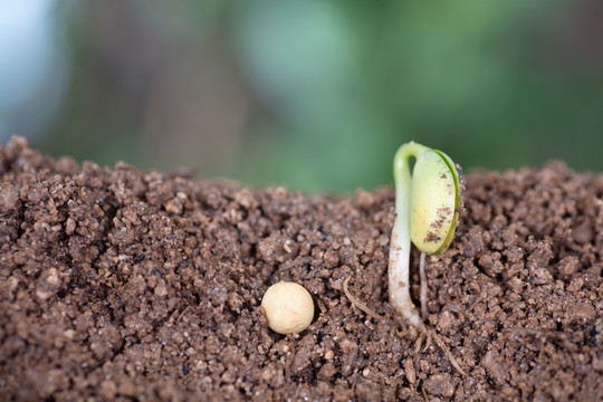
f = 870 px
(1) Depth estimate for the spot at (482, 310), please. Give it in cm. Round it. Leave out the unit.
Solution: 12
(2) Using depth, how far is the spot at (82, 337) from the sprouting seedling at (422, 222)? Give it in cm. Round it. Leave out the unit.
Solution: 5
(3) Estimate the true distance between the spot at (183, 337) and the spot at (482, 310). Give it in cm. Round it. Leave out the unit.
Solution: 4
(4) camera to the spot at (249, 240) distance pls
Give it in cm. Round it. Leave out the unit.
Solution: 13
